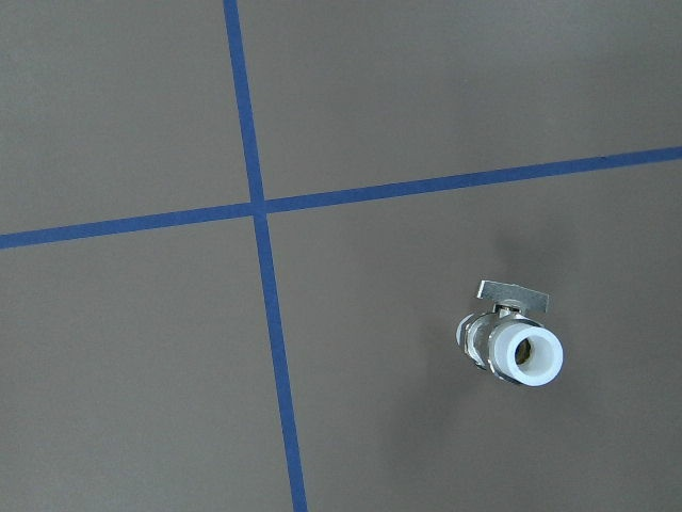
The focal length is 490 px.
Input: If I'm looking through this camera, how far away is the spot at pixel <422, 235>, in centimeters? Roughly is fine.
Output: 37 centimeters
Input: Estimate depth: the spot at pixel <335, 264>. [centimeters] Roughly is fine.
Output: 37 centimeters
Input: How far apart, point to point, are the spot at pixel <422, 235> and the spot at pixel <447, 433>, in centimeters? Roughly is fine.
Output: 15 centimeters
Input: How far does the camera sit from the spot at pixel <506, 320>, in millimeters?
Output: 305 millimeters
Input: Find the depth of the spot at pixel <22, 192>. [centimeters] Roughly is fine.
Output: 35 centimeters
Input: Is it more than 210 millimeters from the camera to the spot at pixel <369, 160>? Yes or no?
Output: Yes
